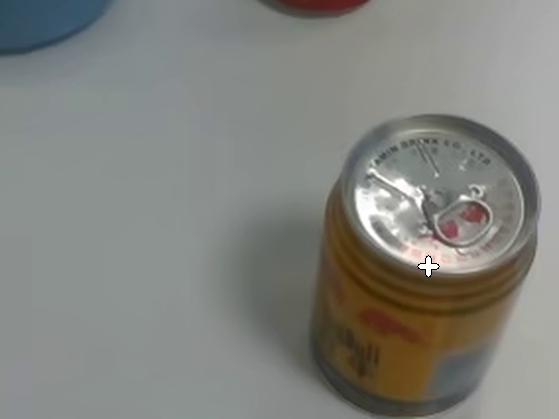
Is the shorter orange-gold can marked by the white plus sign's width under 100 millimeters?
Yes.
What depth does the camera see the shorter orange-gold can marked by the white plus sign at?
333 millimeters.
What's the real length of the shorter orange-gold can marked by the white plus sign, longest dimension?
102 millimeters.
